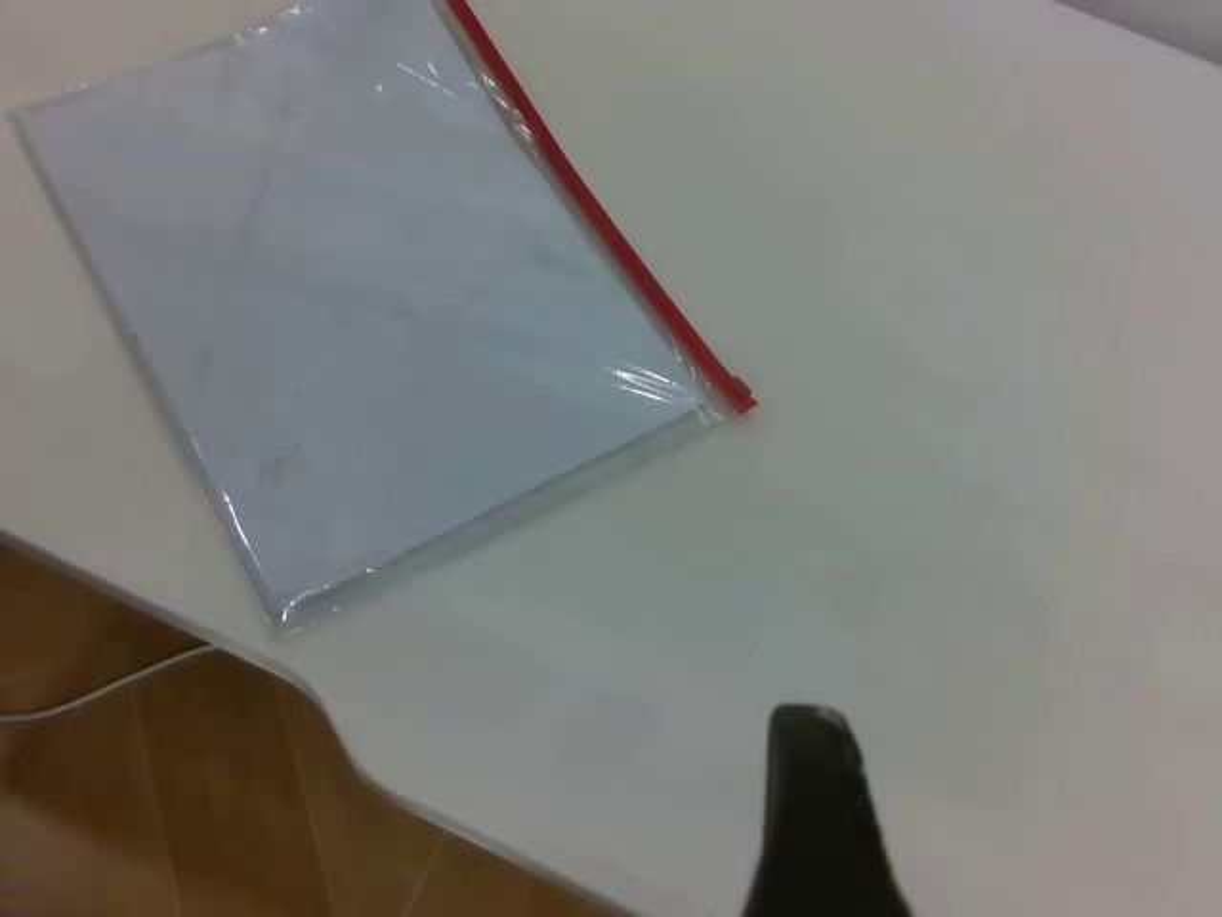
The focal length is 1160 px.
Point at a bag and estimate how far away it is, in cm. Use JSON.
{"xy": [365, 325], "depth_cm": 54.4}
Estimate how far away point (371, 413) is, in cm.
52.2
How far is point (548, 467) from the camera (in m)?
0.518
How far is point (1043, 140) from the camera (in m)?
0.648
